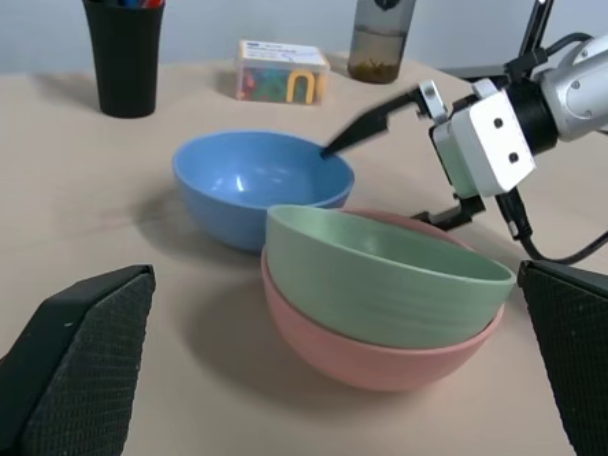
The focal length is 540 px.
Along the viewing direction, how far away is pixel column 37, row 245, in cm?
about 37 cm
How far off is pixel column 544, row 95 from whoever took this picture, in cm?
about 33 cm
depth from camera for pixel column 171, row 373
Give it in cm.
about 28 cm
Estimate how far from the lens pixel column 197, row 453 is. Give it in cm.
about 25 cm
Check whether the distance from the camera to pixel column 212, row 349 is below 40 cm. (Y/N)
Y
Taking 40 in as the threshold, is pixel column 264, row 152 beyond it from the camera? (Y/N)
N
